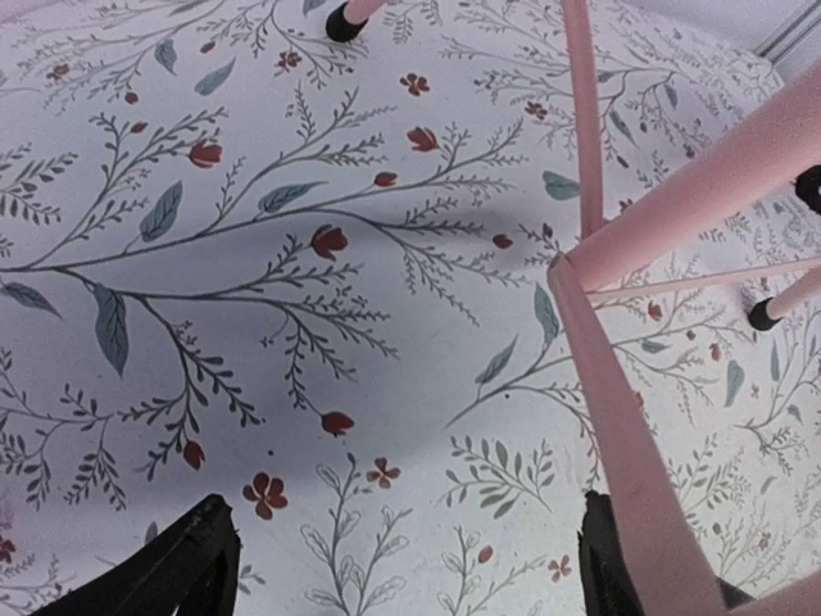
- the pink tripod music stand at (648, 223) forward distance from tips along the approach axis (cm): 5.3
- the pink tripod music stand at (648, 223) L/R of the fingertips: right
